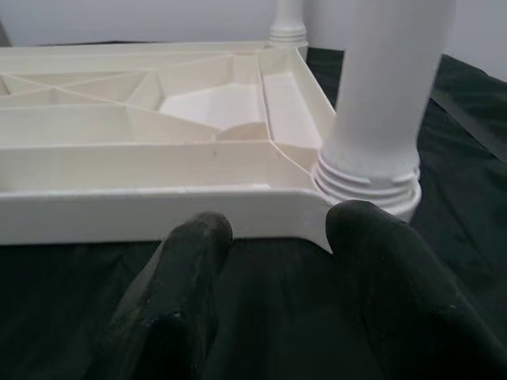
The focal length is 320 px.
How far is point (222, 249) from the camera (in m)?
0.082
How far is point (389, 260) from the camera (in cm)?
6.6
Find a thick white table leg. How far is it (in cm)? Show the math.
Location: (287, 29)
Endpoints: (271, 28), (305, 28)
Apparent span = 305 − 271 = 34 px
Real span ≈ 5.2 cm
Depth = focal length × real span ÷ apparent span = 320 × 5.2 ÷ 34 = 48.9 cm
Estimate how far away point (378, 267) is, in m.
0.069
